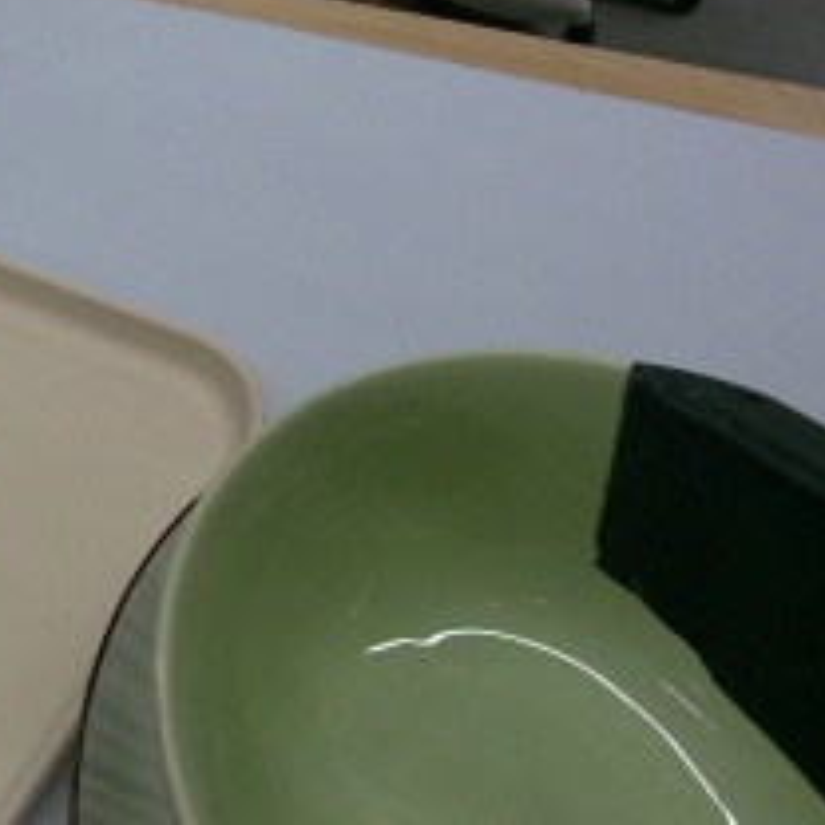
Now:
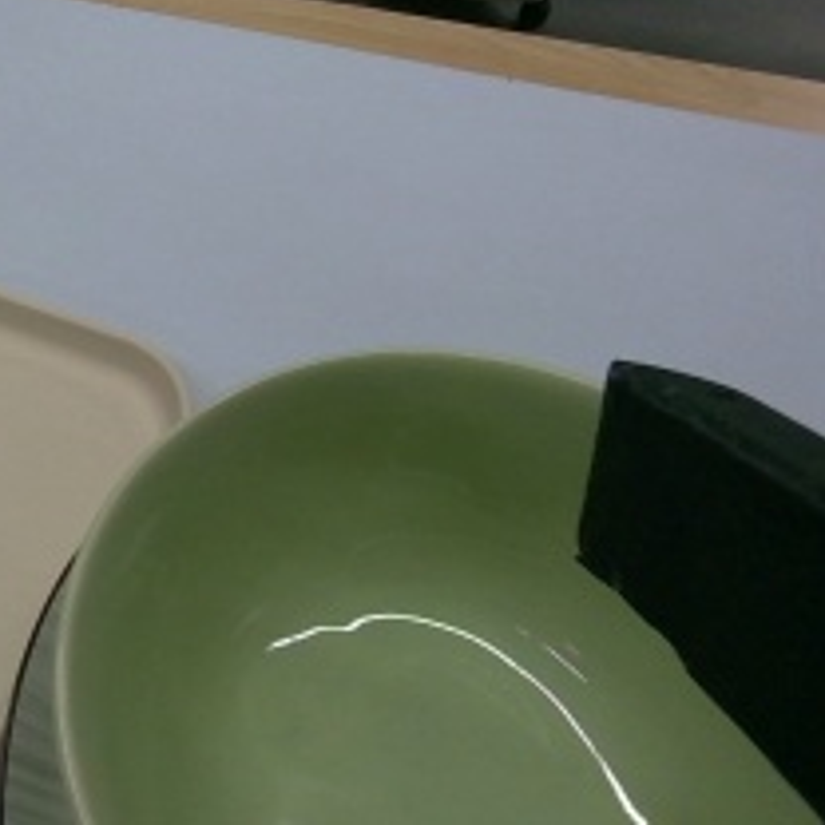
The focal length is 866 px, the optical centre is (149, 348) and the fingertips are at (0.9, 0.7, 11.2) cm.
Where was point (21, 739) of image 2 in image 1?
[95, 746]
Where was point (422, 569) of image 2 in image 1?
[514, 583]
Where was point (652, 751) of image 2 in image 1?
[757, 787]
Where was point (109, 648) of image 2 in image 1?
[201, 654]
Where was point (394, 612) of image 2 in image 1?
[480, 628]
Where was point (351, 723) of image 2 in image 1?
[437, 745]
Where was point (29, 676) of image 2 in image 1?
[102, 680]
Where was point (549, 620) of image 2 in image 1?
[654, 644]
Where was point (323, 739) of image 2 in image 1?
[407, 760]
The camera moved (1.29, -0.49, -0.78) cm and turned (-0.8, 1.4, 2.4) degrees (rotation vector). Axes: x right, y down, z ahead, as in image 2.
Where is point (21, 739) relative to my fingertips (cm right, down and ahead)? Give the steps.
Same point in image 1: (95, 746)
Lens distortion: small
Corrected for the turn = (95, 746) rotated by (0.8, -1.4, -2.4) degrees = (91, 734)
Parallax in x = 91 - 21 = 70 px
Pixels from centre = 91 - 149 = -58 px
Depth = (focal length * move right - pixels from centre * move ahead) / parallax = (866 * 1.29 - (-58) * (-0.78)) / 70 = (1117.14 - 45.24) / 70 = 1071.9 / 70 = 15.3 cm
Right of the camera = (x - centre x) * depth / focal length = (21 - 149) * 15.3 / 866 = -2.3 cm
Down from the camera = (y - centre y) * depth / focal length = (739 - 348) * 15.3 / 866 = 6.9 cm
From the fingertips = (right, down, depth) - fingertips = (-2.3, 6.9, 15.3) - (0.9, 0.7, 11.2) = (-3.2, 6.2, 4.1) cm
Between the fingers? no
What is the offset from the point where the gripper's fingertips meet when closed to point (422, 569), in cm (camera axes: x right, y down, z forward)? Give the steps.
Same point in image 1: (514, 583)
Lens distortion: small
Corrected for the turn = (514, 583) rotated by (0.8, -1.4, -2.4) degrees = (497, 553)
Parallax in x = 497 - 422 = 75 px
Pixels from centre = 497 - 149 = 348 px
Depth = (focal length * move right - pixels from centre * move ahead) / parallax = (866 * 1.29 - 348 * (-0.78)) / 75 = (1117.14 - (-271.44)) / 75 = 1388.58 / 75 = 18.5 cm
Right of the camera = (x - centre x) * depth / focal length = (422 - 149) * 18.5 / 866 = 5.8 cm
Down from the camera = (y - centre y) * depth / focal length = (569 - 348) * 18.5 / 866 = 4.7 cm
From the fingertips = (right, down, depth) - fingertips = (5.8, 4.7, 18.5) - (0.9, 0.7, 11.2) = (4.9, 4.0, 7.3) cm
Between the fingers? no
